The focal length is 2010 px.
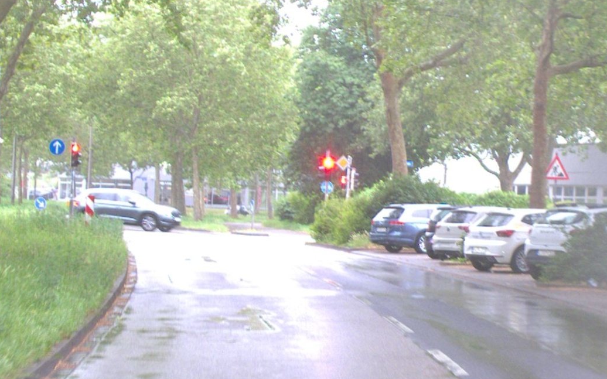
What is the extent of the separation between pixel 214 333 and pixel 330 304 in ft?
15.6

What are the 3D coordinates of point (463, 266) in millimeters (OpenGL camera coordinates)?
(4003, -1932, -50304)

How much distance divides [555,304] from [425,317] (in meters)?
16.1

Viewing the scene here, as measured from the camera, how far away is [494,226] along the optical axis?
45063 millimetres

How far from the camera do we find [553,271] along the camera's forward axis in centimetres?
3621

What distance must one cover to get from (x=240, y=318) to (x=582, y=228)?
671 inches

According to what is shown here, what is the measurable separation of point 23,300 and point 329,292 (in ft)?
30.2

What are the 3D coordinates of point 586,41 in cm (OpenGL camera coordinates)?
(704, 367, -4991)

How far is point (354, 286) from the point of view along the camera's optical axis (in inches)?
1175

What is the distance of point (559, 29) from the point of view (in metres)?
53.0

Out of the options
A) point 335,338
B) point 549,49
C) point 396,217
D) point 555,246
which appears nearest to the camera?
point 335,338

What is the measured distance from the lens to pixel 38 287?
20555 millimetres

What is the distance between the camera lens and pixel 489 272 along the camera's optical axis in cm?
4492

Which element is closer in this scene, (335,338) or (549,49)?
(335,338)

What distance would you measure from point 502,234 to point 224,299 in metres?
19.0

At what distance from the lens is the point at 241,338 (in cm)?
2060

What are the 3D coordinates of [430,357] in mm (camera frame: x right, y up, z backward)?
(1184, -1547, -18579)

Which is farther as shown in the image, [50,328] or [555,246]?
[555,246]

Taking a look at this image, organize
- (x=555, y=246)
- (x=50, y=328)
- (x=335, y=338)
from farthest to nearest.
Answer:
1. (x=555, y=246)
2. (x=335, y=338)
3. (x=50, y=328)

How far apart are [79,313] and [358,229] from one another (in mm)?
43703

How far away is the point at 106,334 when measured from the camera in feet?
68.0

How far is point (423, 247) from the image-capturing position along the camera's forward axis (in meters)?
50.1
